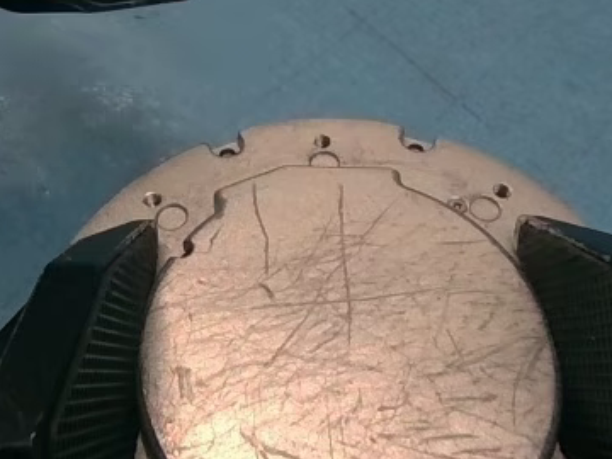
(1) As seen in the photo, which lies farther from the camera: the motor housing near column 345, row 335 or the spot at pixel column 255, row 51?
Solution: The spot at pixel column 255, row 51.
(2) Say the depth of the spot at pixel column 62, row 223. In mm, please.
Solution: About 151 millimeters from the camera.
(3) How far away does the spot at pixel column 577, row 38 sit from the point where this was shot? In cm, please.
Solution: 20.0 centimeters or so.
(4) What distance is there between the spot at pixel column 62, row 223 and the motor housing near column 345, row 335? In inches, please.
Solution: That's roughly 3.4 inches.
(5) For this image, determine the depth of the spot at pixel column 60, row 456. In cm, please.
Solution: The camera is 6.4 centimeters from the spot at pixel column 60, row 456.
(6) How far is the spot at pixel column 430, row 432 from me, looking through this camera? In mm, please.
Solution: I'd say 85 millimeters.
